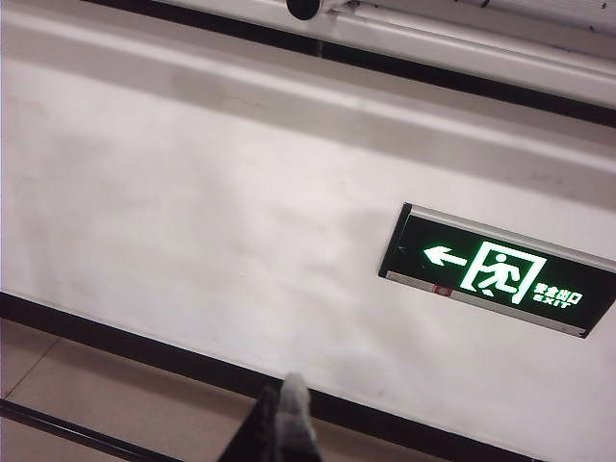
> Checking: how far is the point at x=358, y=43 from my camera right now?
around 0.238 metres
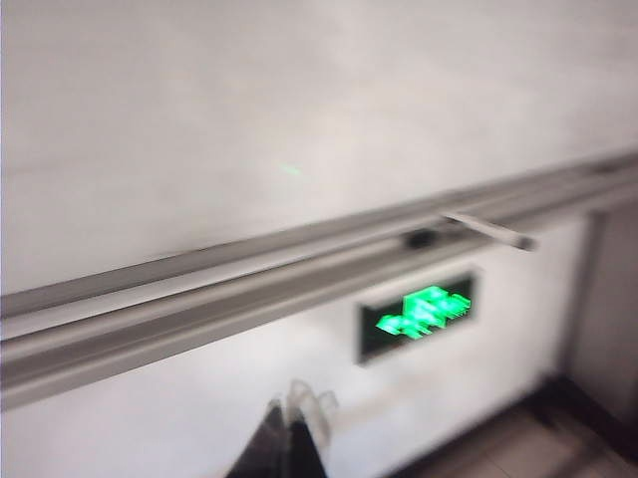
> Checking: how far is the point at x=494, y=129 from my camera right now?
around 0.543 metres
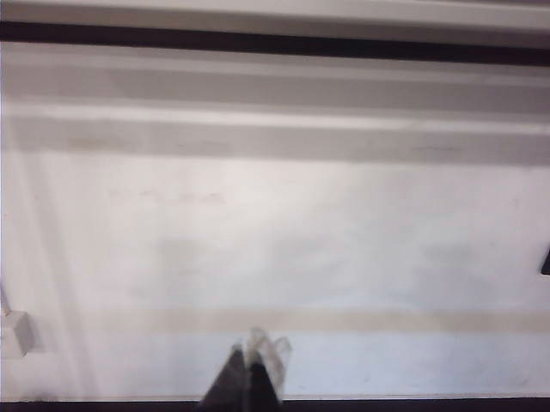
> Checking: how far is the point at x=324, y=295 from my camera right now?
around 0.598 metres
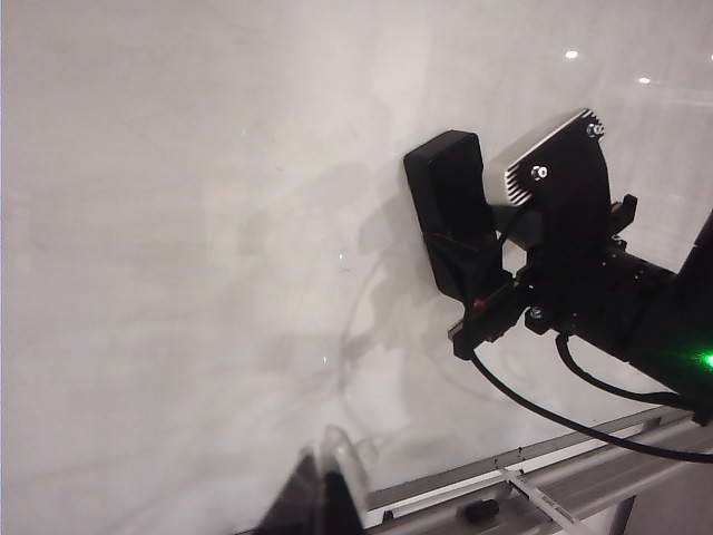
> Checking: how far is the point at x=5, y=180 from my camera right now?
around 0.234 metres
